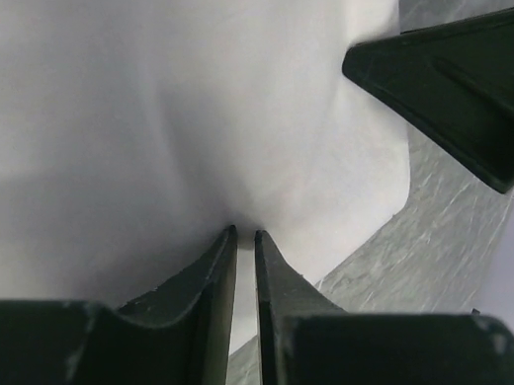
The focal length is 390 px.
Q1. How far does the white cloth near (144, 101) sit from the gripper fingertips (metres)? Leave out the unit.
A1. 0.063

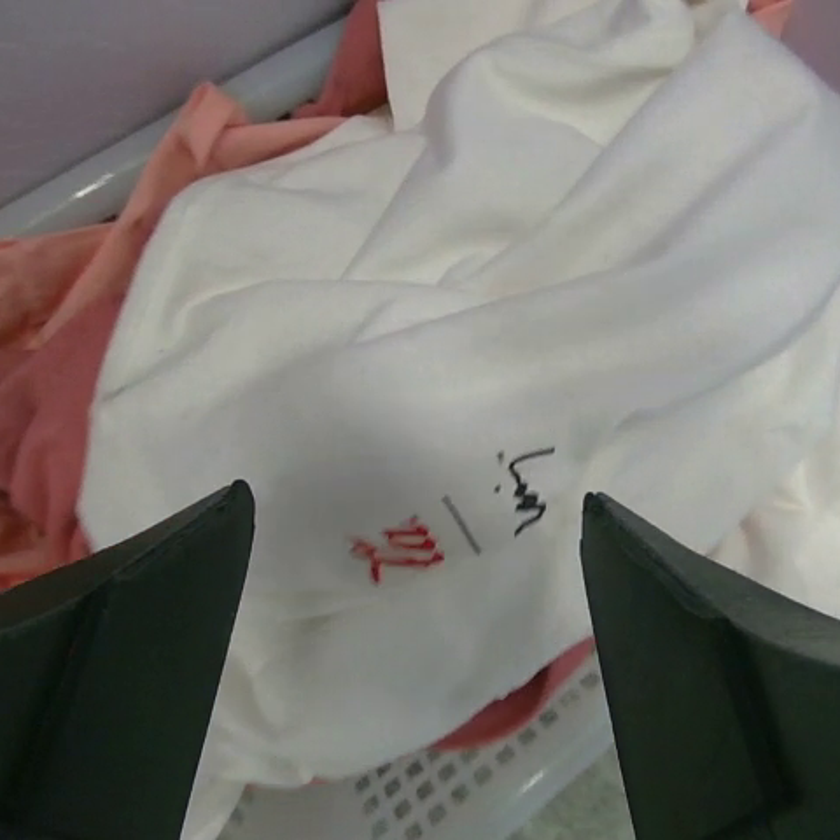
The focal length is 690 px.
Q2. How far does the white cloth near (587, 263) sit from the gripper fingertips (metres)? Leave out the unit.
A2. 0.088

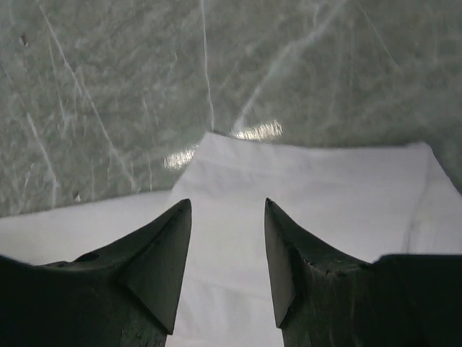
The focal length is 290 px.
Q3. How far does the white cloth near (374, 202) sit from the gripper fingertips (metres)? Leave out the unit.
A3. 0.139

